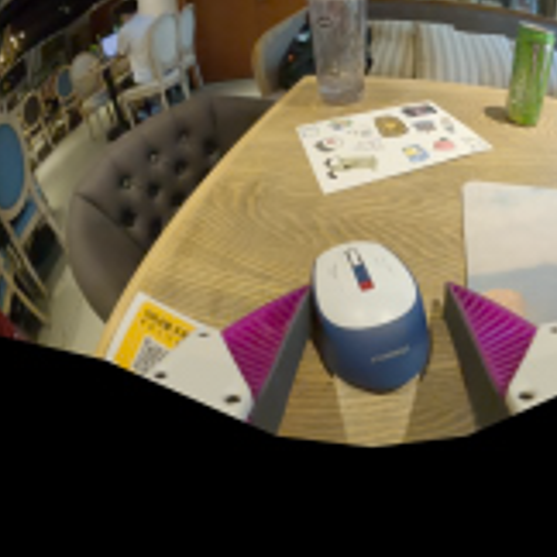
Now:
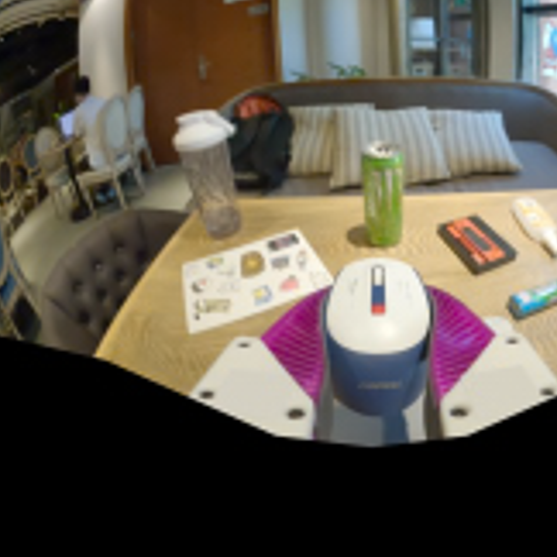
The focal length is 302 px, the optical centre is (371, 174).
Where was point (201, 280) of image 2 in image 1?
[327, 139]
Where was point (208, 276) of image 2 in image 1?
[335, 136]
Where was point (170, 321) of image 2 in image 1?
[289, 182]
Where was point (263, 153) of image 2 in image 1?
hidden
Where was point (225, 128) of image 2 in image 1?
out of view
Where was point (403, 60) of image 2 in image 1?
out of view
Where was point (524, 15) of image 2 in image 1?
out of view
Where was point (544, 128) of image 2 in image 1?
out of view
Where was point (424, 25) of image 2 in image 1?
out of view
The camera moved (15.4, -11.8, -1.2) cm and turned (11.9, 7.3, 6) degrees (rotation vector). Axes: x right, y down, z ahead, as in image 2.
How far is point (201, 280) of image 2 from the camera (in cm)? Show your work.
Match in image 1: (327, 139)
Lens distortion: too large to triangulate
Depth by eye ~ 38.3 cm
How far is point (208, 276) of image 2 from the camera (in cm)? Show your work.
Match in image 1: (335, 136)
Lens distortion: too large to triangulate
Depth by eye ~ 39.2 cm
